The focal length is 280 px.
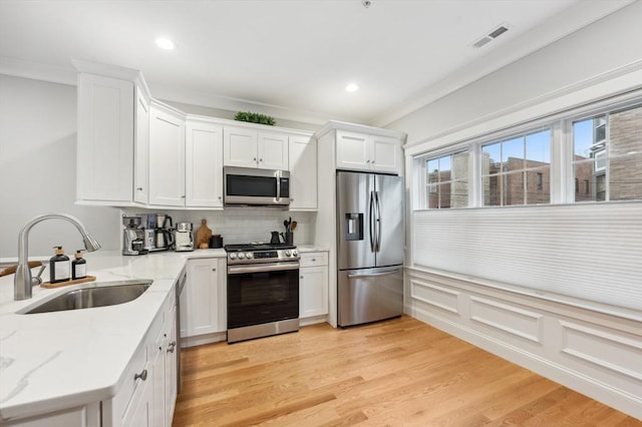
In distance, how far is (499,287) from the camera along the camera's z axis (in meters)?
2.60

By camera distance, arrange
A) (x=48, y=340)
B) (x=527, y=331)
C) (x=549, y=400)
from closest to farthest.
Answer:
(x=48, y=340) → (x=549, y=400) → (x=527, y=331)

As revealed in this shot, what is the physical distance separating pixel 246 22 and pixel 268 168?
1.57 meters

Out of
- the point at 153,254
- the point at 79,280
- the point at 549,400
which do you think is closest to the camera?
the point at 79,280

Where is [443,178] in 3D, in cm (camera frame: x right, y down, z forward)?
(148, -42, 344)

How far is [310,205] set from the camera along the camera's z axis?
3.70 m

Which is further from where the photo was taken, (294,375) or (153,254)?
(153,254)

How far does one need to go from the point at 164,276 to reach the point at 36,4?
7.09ft

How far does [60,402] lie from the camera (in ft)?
2.01

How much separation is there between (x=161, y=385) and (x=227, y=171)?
234cm

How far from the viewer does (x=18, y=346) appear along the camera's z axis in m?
0.83

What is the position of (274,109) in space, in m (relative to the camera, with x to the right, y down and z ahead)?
(-0.63, -1.40, 3.83)

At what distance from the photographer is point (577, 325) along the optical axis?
2.10 meters

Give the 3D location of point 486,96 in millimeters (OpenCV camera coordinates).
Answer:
(1618, -1146, 2793)

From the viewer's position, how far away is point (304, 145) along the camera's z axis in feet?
12.1

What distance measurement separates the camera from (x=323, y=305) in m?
3.45

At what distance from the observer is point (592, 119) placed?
2180 mm

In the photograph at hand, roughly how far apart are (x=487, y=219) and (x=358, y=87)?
1999 mm

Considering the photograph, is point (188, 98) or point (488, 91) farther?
point (188, 98)

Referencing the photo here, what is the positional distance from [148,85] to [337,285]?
311 cm

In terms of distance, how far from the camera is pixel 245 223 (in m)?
3.70

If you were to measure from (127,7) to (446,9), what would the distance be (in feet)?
7.58

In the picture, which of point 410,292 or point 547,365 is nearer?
point 547,365
